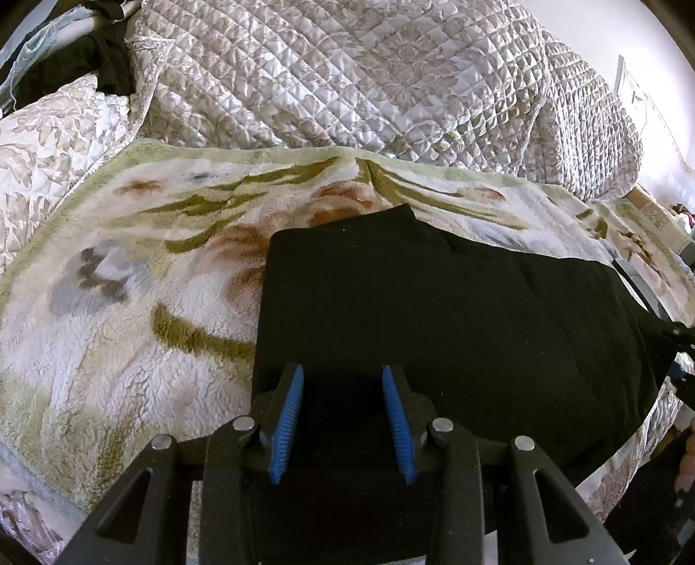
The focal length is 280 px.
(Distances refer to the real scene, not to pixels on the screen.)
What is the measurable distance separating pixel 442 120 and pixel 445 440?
53.0 cm

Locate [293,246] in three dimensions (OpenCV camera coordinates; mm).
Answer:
(-36, -25, 188)

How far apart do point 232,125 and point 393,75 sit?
0.298 meters

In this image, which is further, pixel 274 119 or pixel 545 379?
pixel 274 119

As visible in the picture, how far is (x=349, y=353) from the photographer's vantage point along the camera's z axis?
5.27 inches

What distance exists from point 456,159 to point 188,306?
0.552 meters

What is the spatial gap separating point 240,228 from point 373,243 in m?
0.120

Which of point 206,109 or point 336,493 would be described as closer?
point 336,493

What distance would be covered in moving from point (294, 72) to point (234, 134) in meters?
0.152

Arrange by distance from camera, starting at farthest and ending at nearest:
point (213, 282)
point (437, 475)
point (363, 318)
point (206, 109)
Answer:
point (206, 109) → point (213, 282) → point (363, 318) → point (437, 475)

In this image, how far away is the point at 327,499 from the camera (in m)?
0.084

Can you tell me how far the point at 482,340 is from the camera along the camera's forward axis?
0.482ft

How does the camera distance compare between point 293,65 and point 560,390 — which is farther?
point 293,65

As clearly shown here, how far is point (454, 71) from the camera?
38.1 centimetres

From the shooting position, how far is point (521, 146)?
19.58 inches

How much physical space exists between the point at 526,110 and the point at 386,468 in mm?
676

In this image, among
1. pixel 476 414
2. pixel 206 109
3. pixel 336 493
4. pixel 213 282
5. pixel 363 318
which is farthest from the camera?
pixel 206 109

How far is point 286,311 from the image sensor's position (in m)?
0.148

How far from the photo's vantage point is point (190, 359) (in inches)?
4.94

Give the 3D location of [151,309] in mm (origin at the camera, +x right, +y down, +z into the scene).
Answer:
(-123, 15, 145)

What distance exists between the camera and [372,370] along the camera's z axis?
0.129 meters

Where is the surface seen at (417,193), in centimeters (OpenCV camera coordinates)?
(9.2, -11.7, 34.7)

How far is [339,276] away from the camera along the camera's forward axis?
16.9cm
